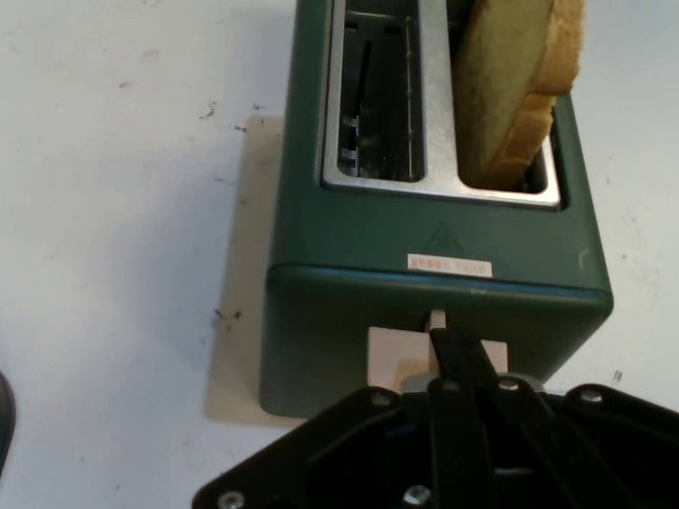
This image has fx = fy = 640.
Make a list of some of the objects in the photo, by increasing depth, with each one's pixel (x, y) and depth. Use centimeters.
green toaster: [377, 224]; 23.6 cm
bread slice: [511, 62]; 26.4 cm
black object: [7, 414]; 33.5 cm

